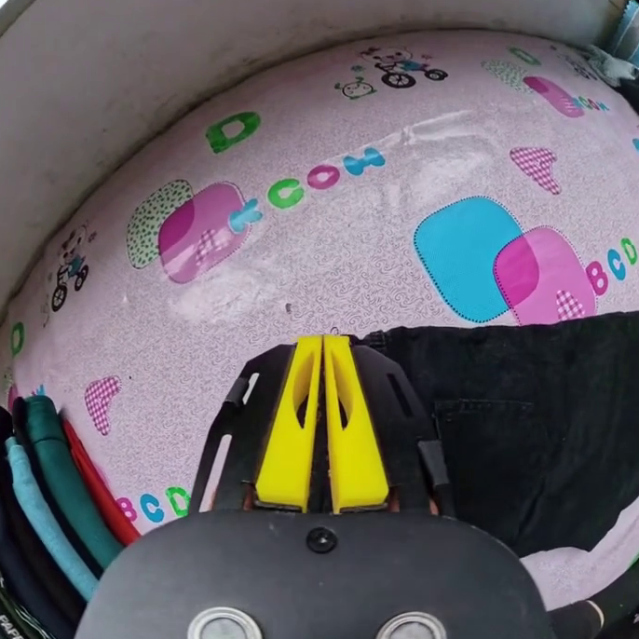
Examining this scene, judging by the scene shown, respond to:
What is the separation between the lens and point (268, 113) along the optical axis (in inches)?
14.79

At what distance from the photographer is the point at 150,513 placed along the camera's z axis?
0.28 m

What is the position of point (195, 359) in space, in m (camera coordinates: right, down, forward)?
(-0.160, 0.049, 0.314)

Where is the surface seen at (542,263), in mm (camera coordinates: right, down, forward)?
(280, -77, 259)

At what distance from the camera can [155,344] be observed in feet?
1.09

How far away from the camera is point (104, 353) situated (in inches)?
13.78

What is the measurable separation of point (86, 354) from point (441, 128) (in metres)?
0.70

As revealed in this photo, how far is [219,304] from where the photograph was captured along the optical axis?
12.65 inches

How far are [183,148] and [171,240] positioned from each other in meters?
0.20

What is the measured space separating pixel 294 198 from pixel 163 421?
34.9 centimetres

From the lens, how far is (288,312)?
300mm

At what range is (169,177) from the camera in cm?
39.0

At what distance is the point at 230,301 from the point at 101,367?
0.908ft

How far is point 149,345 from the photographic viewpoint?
0.33 m

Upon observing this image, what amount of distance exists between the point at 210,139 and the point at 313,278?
0.34 m

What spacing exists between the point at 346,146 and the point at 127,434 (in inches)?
21.15

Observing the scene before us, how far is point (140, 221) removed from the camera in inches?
15.13

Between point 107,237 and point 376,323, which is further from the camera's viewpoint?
point 107,237

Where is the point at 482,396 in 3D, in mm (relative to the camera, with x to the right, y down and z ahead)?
(161, 72, 222)

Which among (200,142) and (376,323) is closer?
(376,323)
